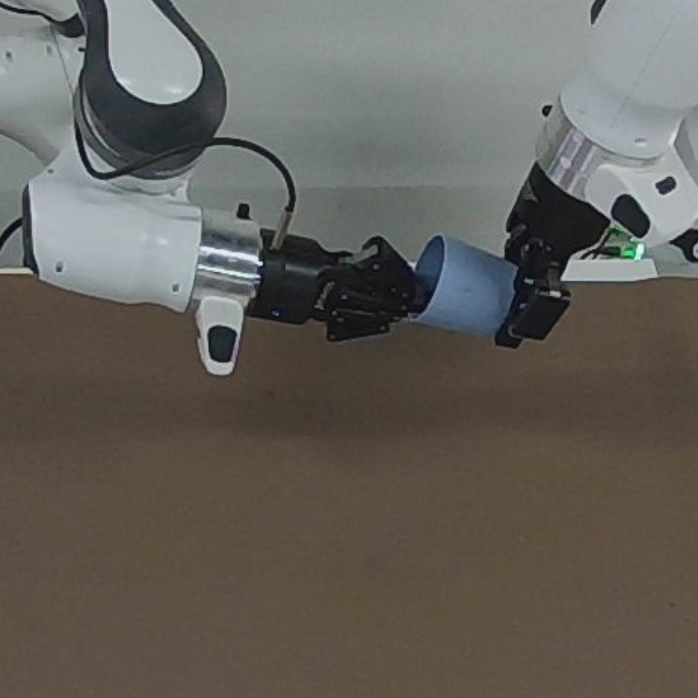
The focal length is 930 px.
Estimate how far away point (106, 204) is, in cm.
69.7
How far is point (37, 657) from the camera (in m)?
0.92
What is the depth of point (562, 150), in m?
0.66
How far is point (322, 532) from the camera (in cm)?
101.4
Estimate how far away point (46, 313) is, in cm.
119.2
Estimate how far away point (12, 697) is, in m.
0.90
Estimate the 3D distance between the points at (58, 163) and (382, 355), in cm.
52.4
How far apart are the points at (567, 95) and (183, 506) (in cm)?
60.4
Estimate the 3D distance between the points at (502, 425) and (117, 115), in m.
0.59
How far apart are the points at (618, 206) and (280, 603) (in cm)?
52.8
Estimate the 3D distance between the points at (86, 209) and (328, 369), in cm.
48.7
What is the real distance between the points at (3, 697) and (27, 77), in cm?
69.4
